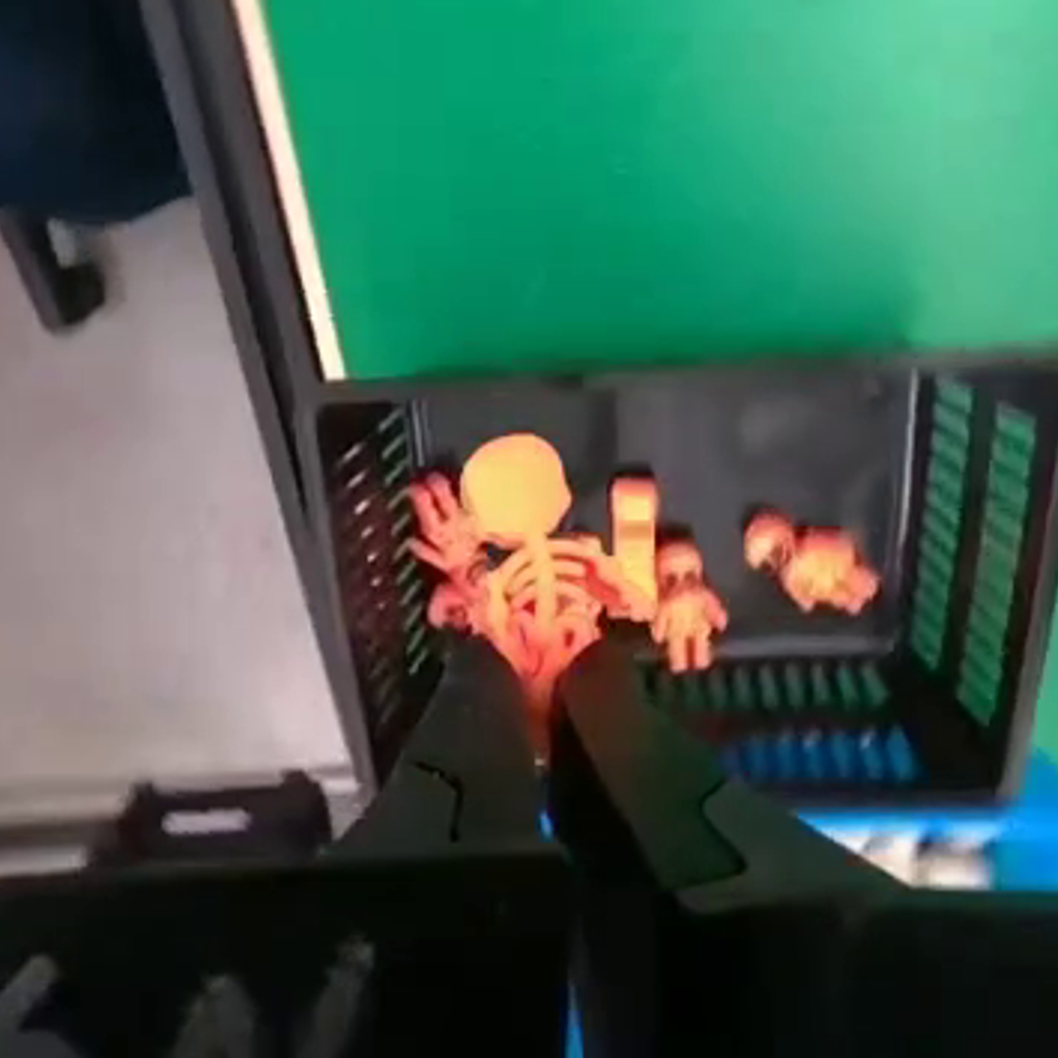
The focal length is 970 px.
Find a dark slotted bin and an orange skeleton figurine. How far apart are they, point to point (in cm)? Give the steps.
Dark slotted bin: at (865, 709), depth ≈ 24.9 cm
Orange skeleton figurine: at (811, 560), depth ≈ 24.3 cm
Gap in the image plane ≈ 4.2 cm
Depth gap = 24.9 − 24.3 = 0.6 cm
Straight-line distance = √(gap in the image plane² + depth gap²) = √(4.2² + 0.6²) = 4.2 cm
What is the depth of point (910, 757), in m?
0.23
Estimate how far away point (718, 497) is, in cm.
25.0
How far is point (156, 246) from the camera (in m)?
0.90
